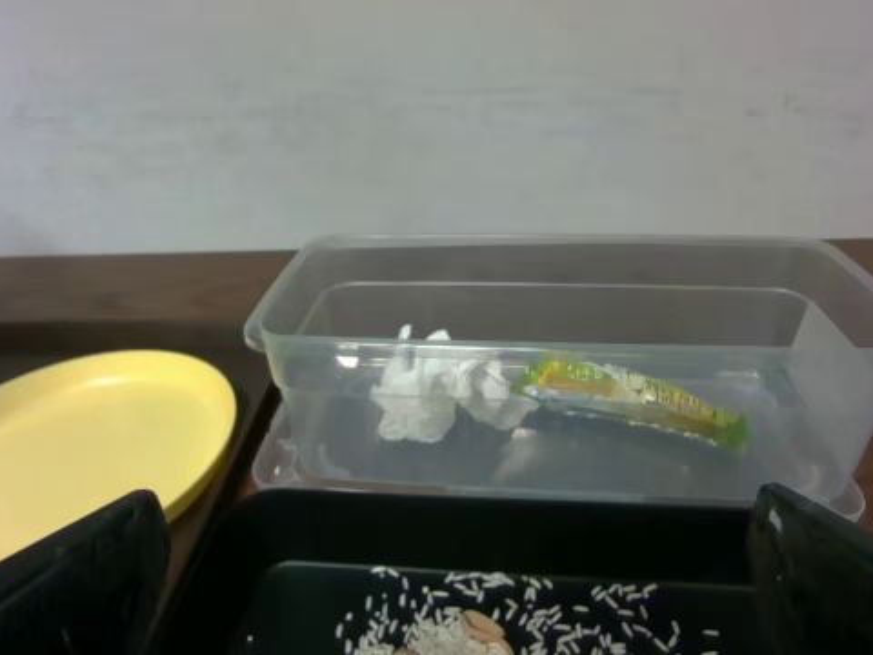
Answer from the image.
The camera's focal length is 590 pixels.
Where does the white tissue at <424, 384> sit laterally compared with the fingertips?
11 mm left
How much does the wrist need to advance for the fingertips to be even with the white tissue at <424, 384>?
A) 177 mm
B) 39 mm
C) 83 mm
A) 177 mm
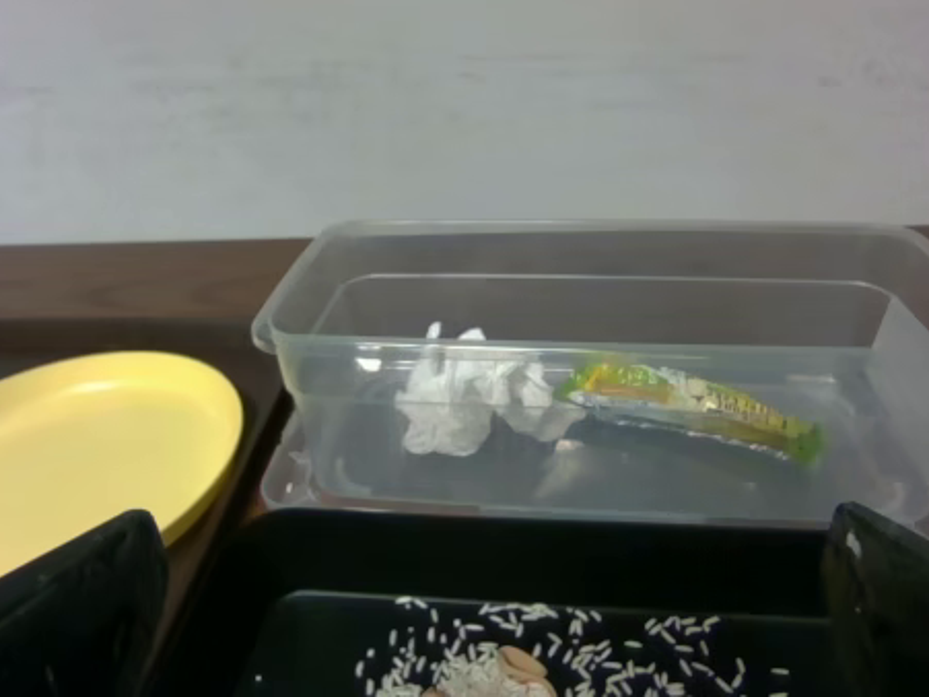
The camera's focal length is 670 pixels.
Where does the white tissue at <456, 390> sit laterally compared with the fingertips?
11 mm left
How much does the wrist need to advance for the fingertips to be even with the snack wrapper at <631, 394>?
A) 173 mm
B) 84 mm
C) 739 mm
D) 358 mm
A) 173 mm
